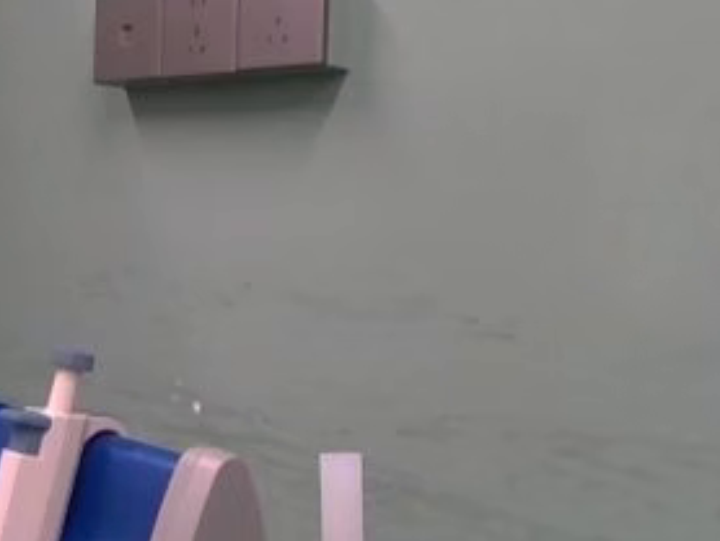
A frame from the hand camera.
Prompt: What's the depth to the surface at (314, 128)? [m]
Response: 0.829

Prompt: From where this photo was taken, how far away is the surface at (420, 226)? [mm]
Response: 776

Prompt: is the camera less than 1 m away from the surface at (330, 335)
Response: Yes

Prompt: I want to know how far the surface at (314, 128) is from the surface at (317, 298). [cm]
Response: 13.9

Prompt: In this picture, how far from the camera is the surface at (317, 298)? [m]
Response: 0.829

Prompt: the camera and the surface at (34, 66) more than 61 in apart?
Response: No

